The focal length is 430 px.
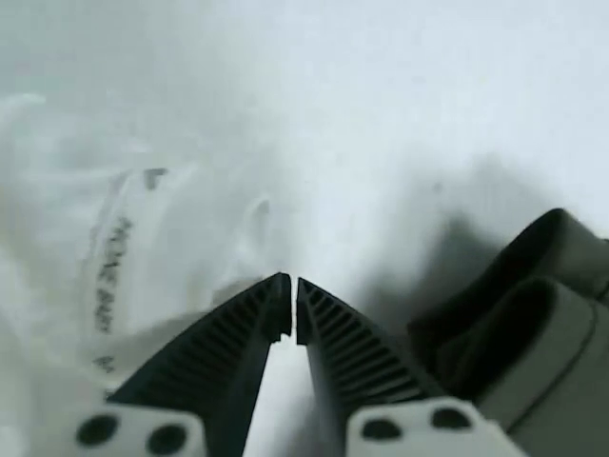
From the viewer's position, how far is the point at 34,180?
0.113m

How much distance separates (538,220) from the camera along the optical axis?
0.417ft

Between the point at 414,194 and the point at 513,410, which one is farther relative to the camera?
the point at 414,194

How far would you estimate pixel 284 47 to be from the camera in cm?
12.5

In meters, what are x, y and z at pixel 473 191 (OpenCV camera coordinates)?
(0.053, -0.012, 0.143)

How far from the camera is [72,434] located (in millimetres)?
69

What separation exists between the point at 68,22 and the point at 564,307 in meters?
0.144

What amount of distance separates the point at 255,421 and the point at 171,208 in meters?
0.072

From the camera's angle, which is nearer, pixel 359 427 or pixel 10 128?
pixel 359 427

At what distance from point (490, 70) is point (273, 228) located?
87 millimetres

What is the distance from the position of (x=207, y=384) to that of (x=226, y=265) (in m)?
0.046

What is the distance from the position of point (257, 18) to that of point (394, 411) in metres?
0.107

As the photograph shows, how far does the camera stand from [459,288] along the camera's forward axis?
0.480ft

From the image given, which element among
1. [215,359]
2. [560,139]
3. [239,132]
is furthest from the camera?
[560,139]

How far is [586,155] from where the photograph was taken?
0.151 m

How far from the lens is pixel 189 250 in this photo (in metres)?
0.125

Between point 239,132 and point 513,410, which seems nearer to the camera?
point 513,410

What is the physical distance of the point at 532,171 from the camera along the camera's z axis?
0.147 m

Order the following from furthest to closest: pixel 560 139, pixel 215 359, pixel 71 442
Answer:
1. pixel 560 139
2. pixel 215 359
3. pixel 71 442

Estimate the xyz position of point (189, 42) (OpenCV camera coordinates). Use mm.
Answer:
(-34, -52, 119)

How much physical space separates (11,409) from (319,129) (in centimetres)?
11.6

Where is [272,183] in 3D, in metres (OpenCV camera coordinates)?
(-0.012, -0.014, 0.129)

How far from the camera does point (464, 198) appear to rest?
143mm
